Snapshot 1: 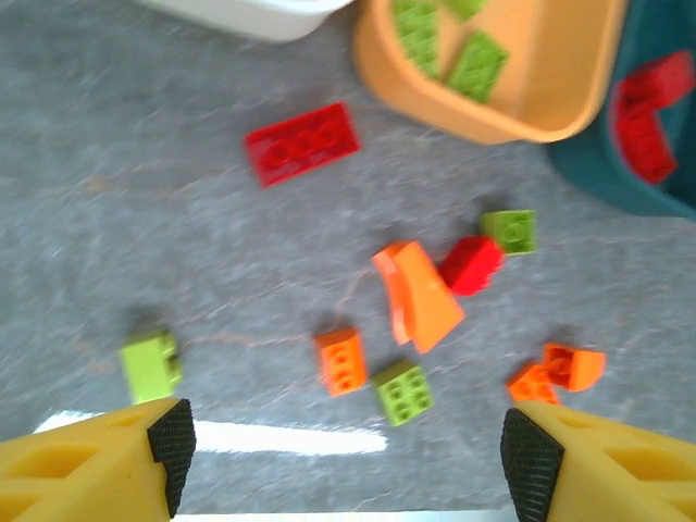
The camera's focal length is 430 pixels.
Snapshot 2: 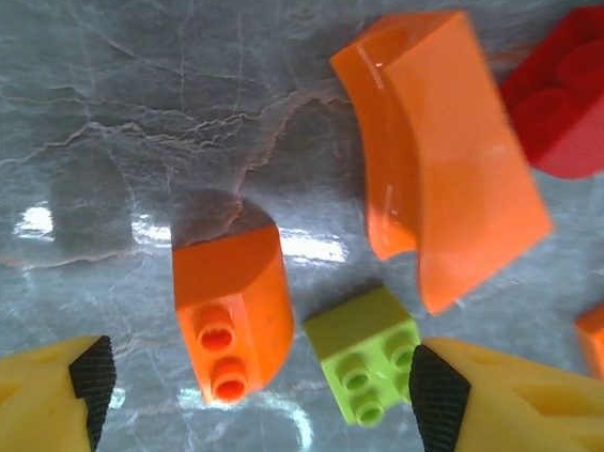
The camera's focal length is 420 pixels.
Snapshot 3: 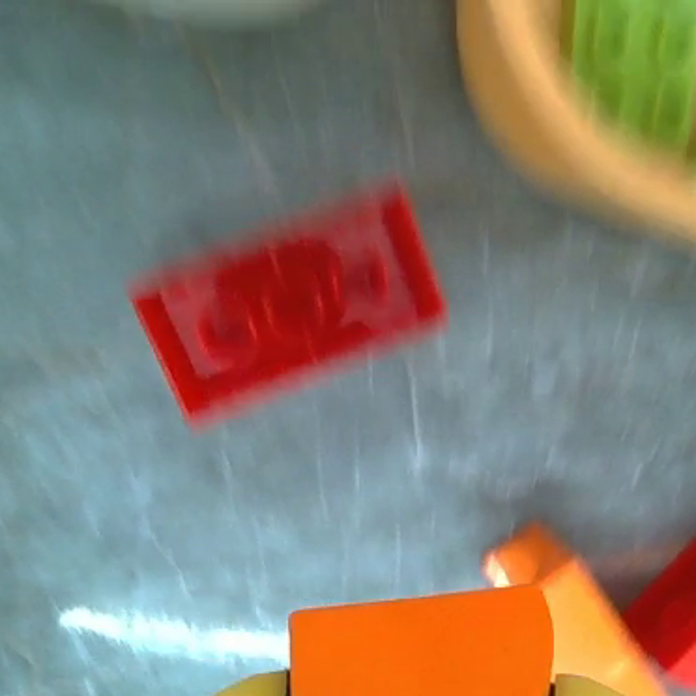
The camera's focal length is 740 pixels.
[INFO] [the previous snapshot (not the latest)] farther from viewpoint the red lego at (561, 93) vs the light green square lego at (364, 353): The light green square lego.
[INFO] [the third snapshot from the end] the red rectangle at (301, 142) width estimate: 31 mm.
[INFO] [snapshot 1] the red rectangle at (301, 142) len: 66 mm.
